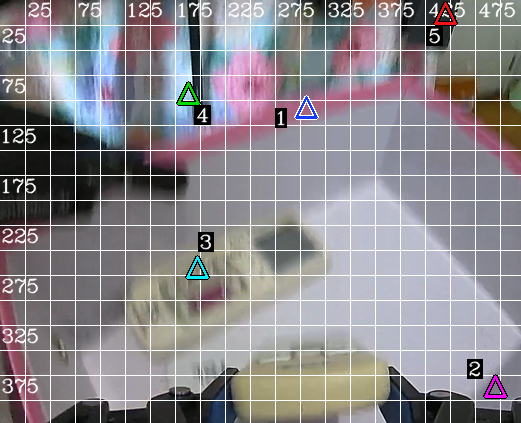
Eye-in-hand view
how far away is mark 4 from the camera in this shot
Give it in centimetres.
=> roughly 84.8cm
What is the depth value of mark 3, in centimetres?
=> roughly 27.0cm
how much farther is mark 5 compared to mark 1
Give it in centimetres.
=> roughly 46.2cm
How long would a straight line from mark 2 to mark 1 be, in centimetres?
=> roughly 22.9cm
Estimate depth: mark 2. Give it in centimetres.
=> roughly 22.4cm
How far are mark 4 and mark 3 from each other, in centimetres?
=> roughly 66.1cm
